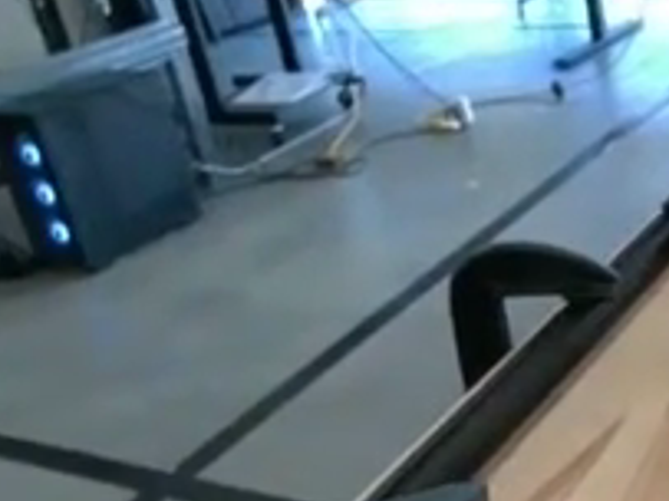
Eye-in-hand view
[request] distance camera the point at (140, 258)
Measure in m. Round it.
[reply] around 3.46 m
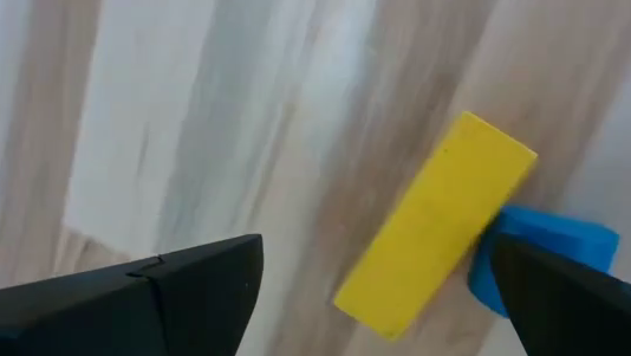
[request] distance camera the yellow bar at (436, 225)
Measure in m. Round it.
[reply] around 0.12 m
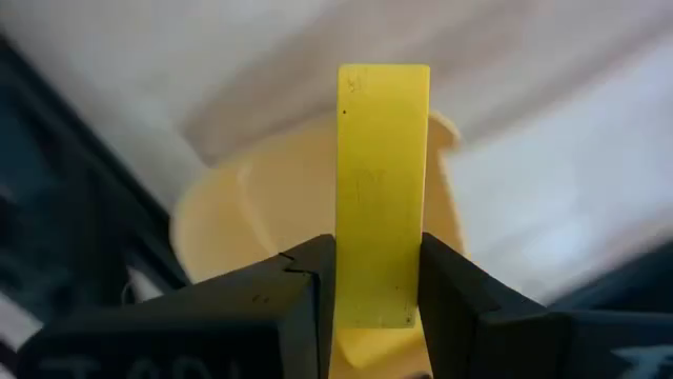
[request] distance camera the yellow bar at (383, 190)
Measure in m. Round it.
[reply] around 0.09 m
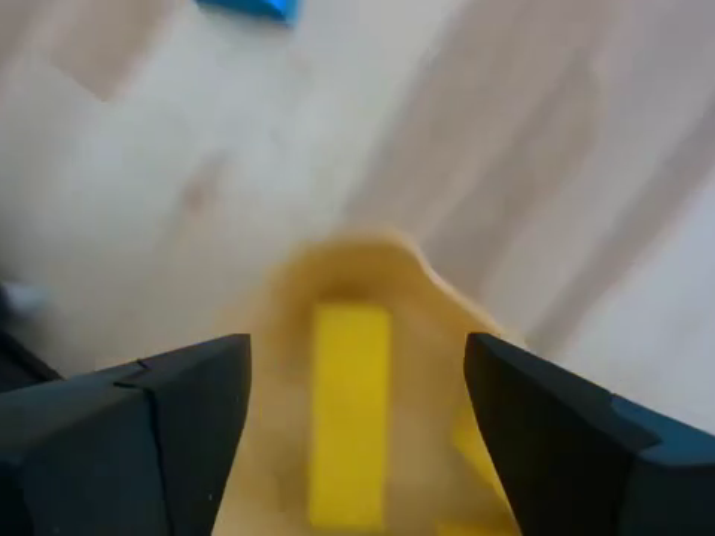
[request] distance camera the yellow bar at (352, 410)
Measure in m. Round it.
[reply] around 0.16 m
